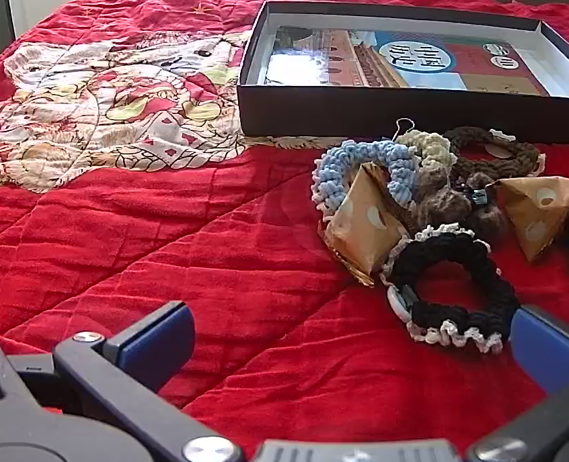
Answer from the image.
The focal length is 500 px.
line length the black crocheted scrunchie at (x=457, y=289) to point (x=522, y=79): 11.5 inches
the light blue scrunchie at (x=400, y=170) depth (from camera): 11.1 inches
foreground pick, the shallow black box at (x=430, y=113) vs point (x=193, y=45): the shallow black box at (x=430, y=113)
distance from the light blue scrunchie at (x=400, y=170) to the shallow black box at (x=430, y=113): 3.4 inches
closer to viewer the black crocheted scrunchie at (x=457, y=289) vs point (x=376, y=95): the black crocheted scrunchie at (x=457, y=289)
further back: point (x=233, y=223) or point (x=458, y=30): point (x=458, y=30)
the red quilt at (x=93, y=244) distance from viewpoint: 11.0 inches
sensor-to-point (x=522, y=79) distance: 16.9 inches
